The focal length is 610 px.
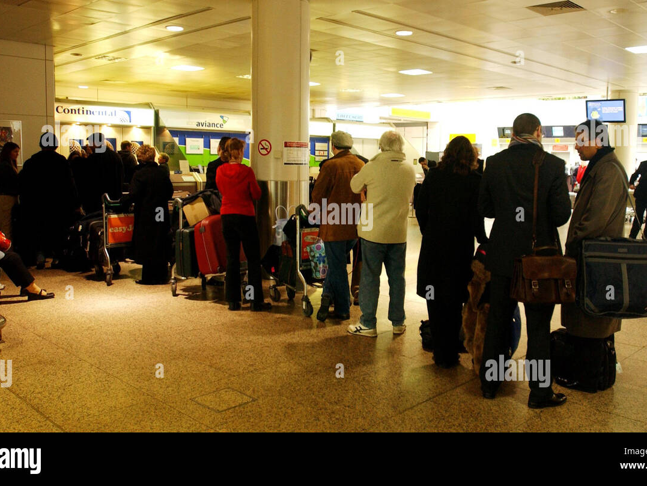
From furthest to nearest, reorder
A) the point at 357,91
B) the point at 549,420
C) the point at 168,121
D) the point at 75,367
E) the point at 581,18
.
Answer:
the point at 357,91
the point at 168,121
the point at 581,18
the point at 75,367
the point at 549,420

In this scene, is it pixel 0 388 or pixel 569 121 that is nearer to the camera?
pixel 0 388

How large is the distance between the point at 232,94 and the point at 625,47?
12.3 m

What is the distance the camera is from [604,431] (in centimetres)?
341

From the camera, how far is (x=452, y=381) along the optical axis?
13.8ft

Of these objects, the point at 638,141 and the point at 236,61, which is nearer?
the point at 236,61

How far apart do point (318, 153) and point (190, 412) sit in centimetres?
1488

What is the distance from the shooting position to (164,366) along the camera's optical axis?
177 inches

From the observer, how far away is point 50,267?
8.74 metres

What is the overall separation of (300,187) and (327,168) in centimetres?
157

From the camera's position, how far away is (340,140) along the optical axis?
572cm

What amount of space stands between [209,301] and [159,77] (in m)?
10.4

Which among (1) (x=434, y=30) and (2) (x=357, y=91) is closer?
(1) (x=434, y=30)

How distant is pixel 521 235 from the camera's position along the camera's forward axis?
369 cm

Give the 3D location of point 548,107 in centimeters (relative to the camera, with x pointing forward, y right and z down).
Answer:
(2495, 927, -557)

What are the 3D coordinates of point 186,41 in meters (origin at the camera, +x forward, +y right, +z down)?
(10.54, -2.34, -3.43)

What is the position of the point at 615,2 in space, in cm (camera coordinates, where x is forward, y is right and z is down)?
(740, 357, -294)

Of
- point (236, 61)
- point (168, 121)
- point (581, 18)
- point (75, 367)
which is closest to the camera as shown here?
point (75, 367)

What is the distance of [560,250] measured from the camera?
146 inches

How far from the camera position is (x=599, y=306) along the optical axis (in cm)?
363

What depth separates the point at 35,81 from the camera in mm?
10500

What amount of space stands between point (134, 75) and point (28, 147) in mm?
5282

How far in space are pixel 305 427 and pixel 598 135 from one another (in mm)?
2564
